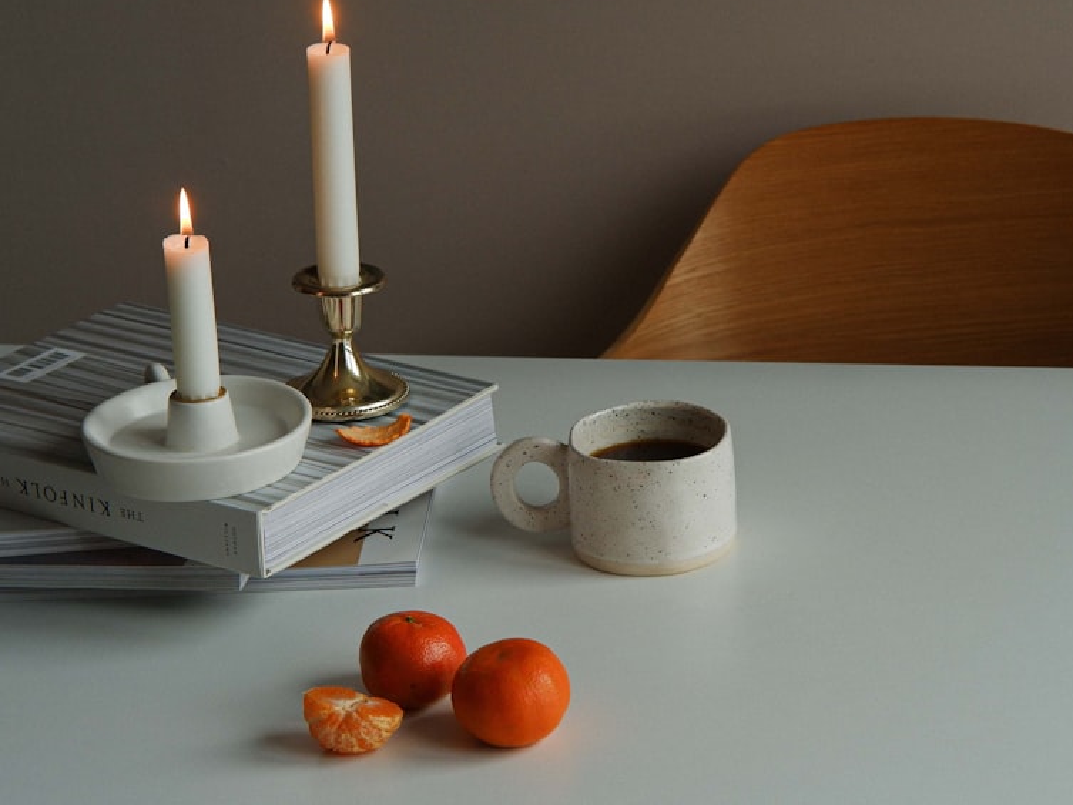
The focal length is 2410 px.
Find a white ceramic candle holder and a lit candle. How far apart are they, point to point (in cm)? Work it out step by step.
White ceramic candle holder: at (197, 438), depth ≈ 114.9 cm
Lit candle: at (332, 156), depth ≈ 122.8 cm
Gap across the image ≈ 14.8 cm
Depth gap = 122.8 - 114.9 = 7.9 cm
Straight-line distance = sqrt(gap across the image^2 + depth gap^2) = sqrt(14.8^2 + 7.9^2) = 16.8 cm
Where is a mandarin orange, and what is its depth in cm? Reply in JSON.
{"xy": [510, 693], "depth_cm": 106.0}
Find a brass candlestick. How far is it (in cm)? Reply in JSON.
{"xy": [344, 359], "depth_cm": 126.8}
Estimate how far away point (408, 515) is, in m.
1.257
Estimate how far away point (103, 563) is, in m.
1.181
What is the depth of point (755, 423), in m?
1.402
